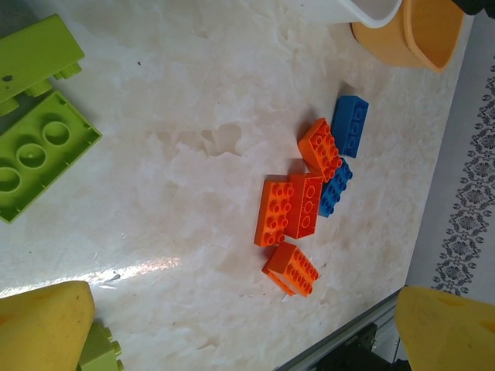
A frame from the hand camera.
Operator: If you had to point to where the large green lego at (x=40, y=147) is, would you point left or right of centre?
Robot: left
Operator: If the large green lego at (x=40, y=147) were knocked straight sideways toward the closer of the photo's left and right edges, which edge would it head for, left or right?
Robot: left
Operator: To slide the small lime green lego at (x=100, y=353) toward the centre of the photo, which side of it should I push, left or right?
Robot: left
